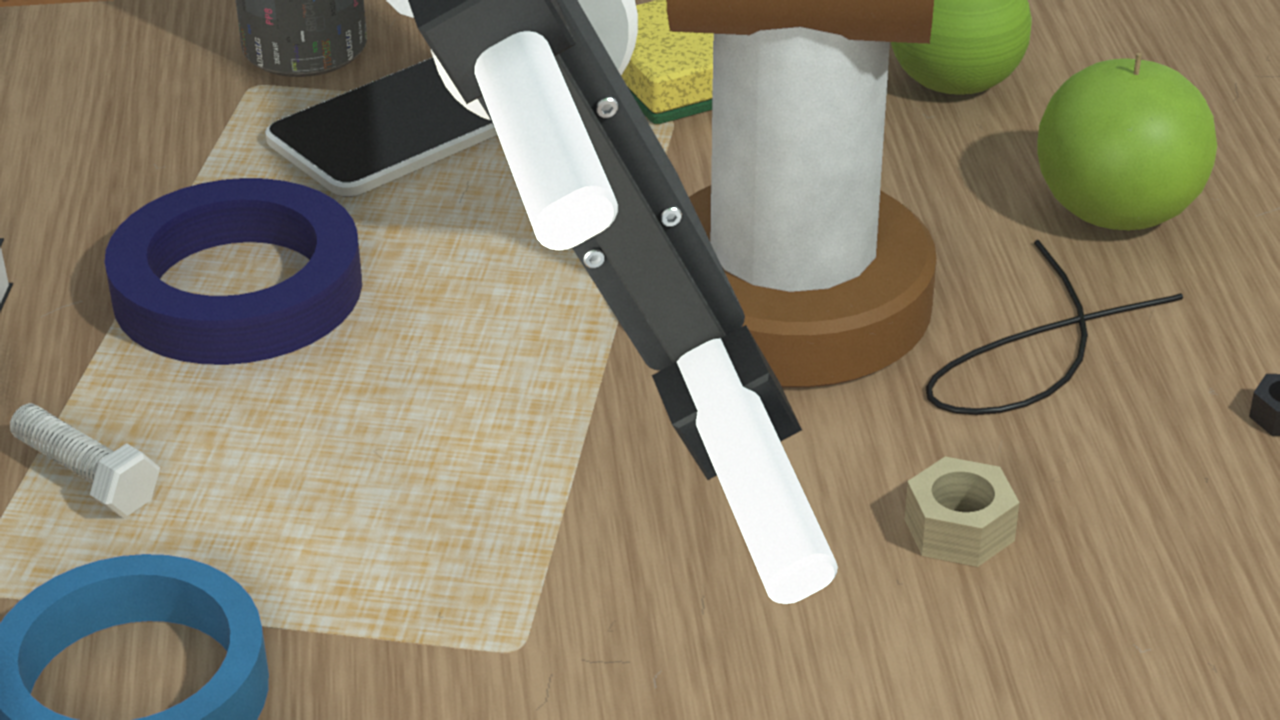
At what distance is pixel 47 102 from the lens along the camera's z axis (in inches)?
47.14

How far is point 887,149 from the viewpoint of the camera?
1155 millimetres

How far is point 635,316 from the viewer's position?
0.539m

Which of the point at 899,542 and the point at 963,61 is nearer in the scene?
the point at 899,542

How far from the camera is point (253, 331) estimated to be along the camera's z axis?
1011 mm

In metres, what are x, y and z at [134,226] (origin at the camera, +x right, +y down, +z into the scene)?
(-0.230, -0.061, 1.062)

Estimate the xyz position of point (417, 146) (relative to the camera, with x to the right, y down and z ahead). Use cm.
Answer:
(-10.9, -10.5, 114.4)

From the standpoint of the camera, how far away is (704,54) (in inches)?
46.32

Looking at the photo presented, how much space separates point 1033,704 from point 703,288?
368 mm

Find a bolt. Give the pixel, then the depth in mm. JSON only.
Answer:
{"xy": [90, 459], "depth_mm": 940}

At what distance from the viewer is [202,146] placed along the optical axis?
1.162m

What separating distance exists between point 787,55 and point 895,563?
20.6 centimetres

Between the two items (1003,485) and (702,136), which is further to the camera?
(702,136)

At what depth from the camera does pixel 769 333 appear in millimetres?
983

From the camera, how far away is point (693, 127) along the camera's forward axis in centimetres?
117.3

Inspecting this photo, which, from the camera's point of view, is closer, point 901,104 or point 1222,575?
point 1222,575

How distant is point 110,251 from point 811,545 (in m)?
0.631

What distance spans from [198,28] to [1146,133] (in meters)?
0.516
